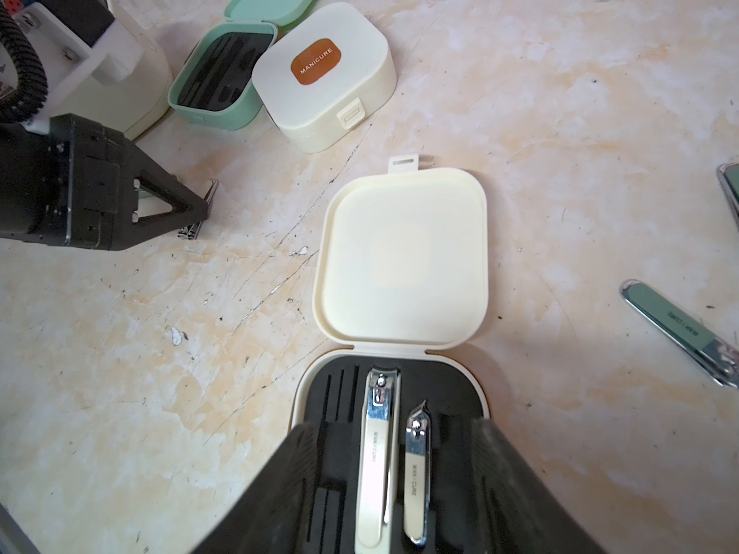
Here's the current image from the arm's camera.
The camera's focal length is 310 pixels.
nearer item, the point at (431,316) vs the point at (379,514): the point at (379,514)
measured depth of the point at (215,345): 24 centimeters
d(the point at (665,285), the point at (38,374)): 47 centimeters
nearest pick (the point at (38,374), the point at (665,285)): the point at (665,285)
the point at (111,409) depth value: 25 centimeters
depth reading for the point at (132,529): 21 centimeters
